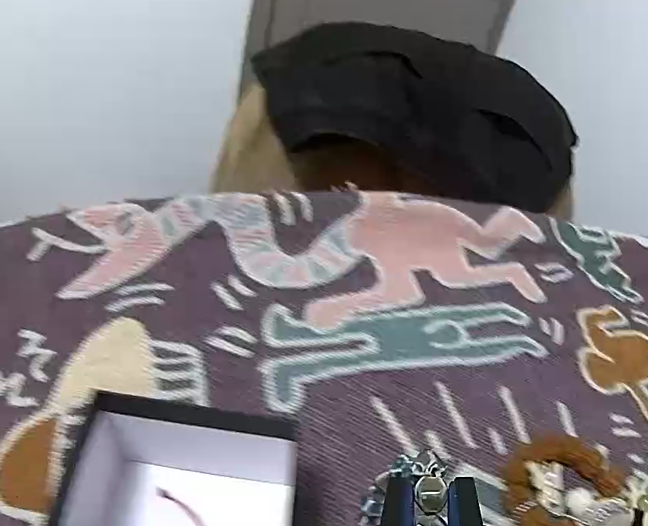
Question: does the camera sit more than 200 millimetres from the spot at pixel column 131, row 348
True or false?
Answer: true

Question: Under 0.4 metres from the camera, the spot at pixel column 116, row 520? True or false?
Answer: true

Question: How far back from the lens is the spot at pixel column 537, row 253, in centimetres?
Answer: roughly 46.2 centimetres

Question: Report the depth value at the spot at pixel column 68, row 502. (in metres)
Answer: roughly 0.166 metres

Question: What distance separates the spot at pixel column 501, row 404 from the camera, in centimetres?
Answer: roughly 29.9 centimetres

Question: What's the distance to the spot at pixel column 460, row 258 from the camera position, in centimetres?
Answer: roughly 44.0 centimetres

